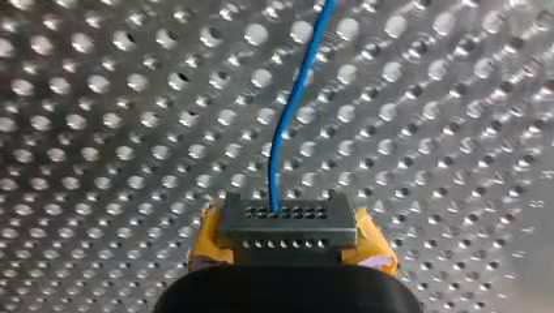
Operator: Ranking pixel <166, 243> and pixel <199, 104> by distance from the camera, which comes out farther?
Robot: Pixel <166, 243> lies farther out.
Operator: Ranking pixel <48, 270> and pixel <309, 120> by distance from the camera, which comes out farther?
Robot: Pixel <48, 270> lies farther out.
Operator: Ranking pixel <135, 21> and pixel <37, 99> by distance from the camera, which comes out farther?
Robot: Pixel <37, 99> lies farther out.
